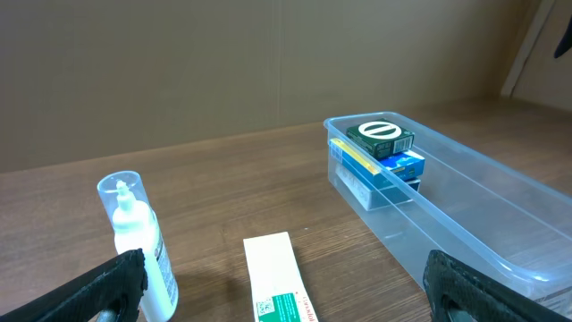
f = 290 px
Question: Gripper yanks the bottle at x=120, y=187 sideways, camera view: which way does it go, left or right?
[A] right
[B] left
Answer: A

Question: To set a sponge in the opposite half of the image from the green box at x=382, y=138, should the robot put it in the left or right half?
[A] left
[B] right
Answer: A

